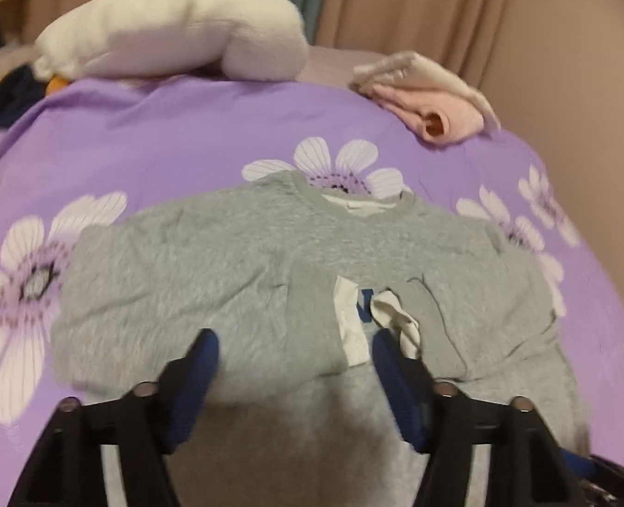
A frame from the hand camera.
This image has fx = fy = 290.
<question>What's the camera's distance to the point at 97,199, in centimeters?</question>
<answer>Looking through the camera, the point at 97,199 is about 25.2 cm away.</answer>
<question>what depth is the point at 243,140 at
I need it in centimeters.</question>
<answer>The camera sees the point at 243,140 at a depth of 36.7 cm.</answer>
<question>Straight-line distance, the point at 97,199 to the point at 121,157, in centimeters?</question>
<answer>The actual distance between the point at 97,199 and the point at 121,157 is close to 8.7 cm.</answer>
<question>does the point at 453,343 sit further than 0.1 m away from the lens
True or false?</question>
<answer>true</answer>
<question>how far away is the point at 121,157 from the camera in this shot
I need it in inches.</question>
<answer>In camera coordinates, the point at 121,157 has a depth of 12.0 in.</answer>
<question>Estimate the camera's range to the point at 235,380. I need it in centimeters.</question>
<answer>The estimated depth of the point at 235,380 from the camera is 15.3 cm.</answer>
